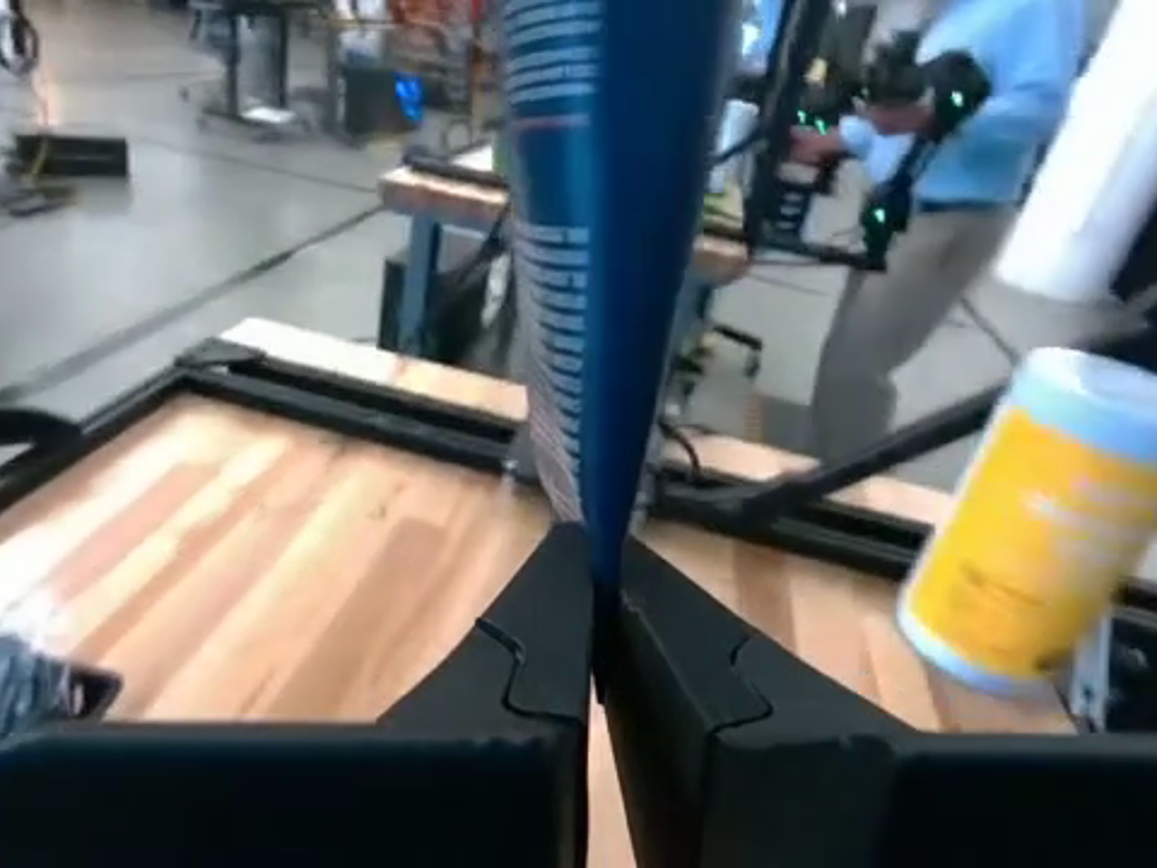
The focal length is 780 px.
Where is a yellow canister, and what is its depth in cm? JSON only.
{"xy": [1102, 437], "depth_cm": 45.4}
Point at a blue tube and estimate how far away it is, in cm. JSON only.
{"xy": [620, 63], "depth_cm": 8.1}
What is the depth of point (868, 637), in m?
0.574
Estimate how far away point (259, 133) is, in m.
5.912
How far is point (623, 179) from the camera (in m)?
0.085
